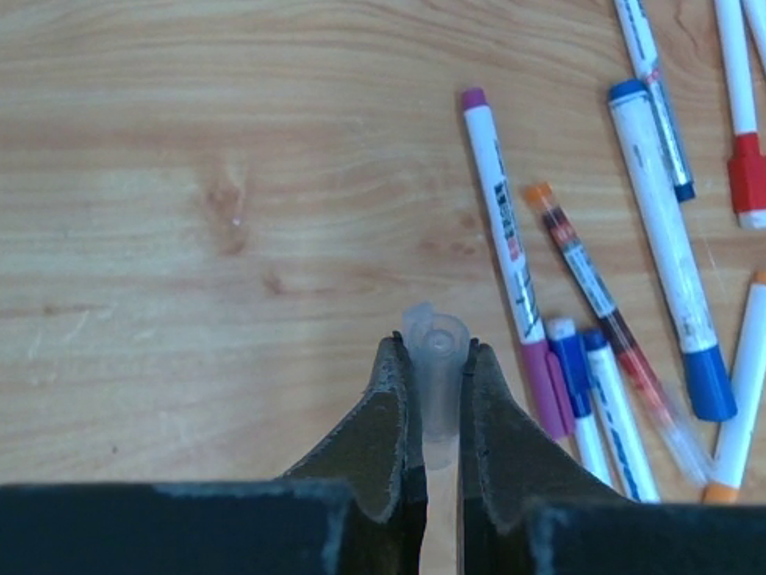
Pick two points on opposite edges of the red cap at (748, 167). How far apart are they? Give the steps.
Physical size ≈ 3.2 cm
Opposite edges: (744, 135), (754, 209)
Size in pixels = √((754 - 744)² + (209 - 135)²) = 75 px
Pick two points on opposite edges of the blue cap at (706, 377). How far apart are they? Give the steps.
Physical size ≈ 3.0 cm
Opposite edges: (700, 351), (717, 421)
Size in pixels = √((717 - 700)² + (421 - 351)²) = 72 px
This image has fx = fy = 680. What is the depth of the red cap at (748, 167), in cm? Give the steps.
Depth = focal length × physical size / size in pixels = 680 × 3.2 / 75 = 29.0 cm
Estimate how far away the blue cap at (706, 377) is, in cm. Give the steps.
Depth = focal length × physical size / size in pixels = 680 × 3.0 / 72 = 28.3 cm
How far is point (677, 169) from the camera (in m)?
0.276
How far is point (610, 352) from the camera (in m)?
0.269
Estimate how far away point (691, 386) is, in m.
0.281
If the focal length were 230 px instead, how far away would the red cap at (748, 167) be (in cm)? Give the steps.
Depth = focal length × physical size / size in pixels = 230 × 3.2 / 75 = 9.8 cm
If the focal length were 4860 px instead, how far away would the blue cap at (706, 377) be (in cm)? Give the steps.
Depth = focal length × physical size / size in pixels = 4860 × 3.0 / 72 = 202.5 cm
